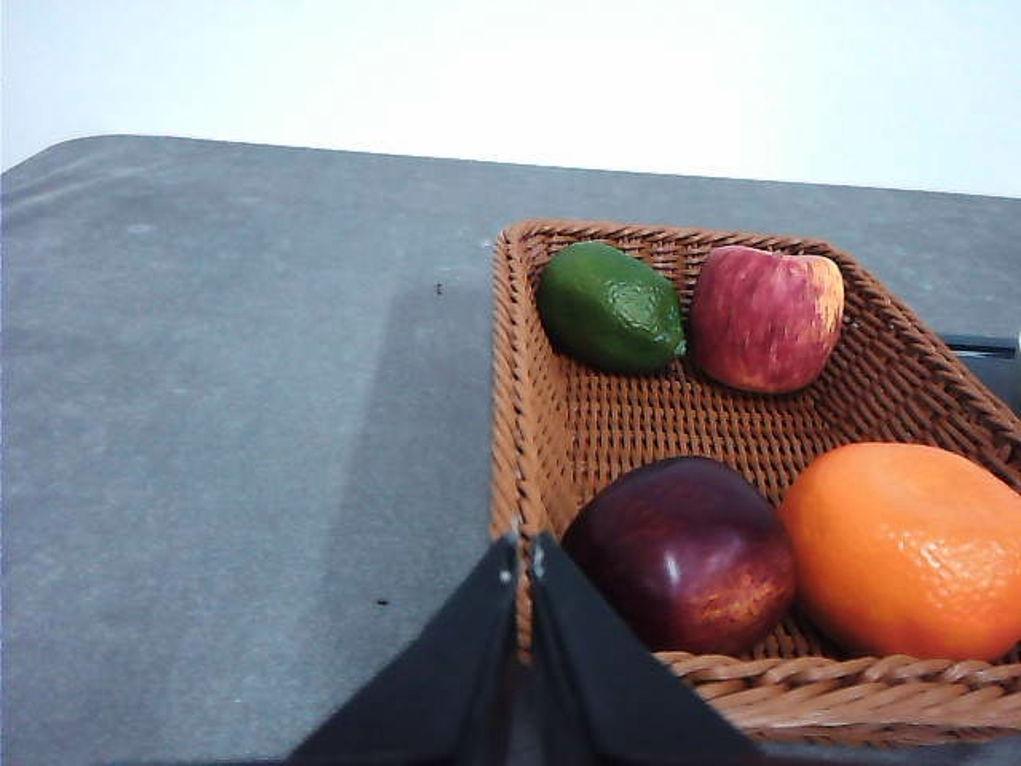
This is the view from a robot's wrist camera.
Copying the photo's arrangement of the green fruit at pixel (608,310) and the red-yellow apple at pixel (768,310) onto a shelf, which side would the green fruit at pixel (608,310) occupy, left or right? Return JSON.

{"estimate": "left"}

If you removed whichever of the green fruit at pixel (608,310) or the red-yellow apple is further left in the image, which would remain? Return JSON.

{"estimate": "the red-yellow apple"}

